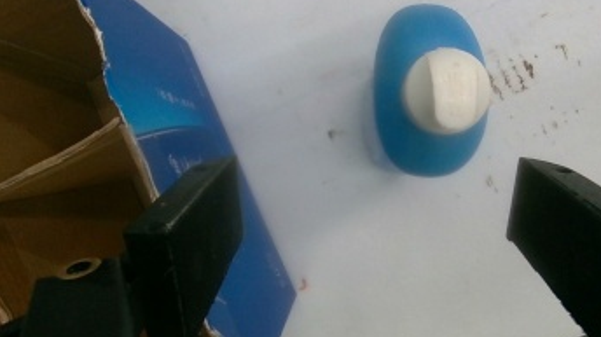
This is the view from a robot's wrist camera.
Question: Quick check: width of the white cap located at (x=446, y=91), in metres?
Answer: 0.033 metres.

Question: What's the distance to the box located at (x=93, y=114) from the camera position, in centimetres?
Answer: 32.0 centimetres.

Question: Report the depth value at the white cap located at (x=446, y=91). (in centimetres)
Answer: 13.5 centimetres.

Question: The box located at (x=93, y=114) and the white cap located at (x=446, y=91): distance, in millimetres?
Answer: 309 millimetres.

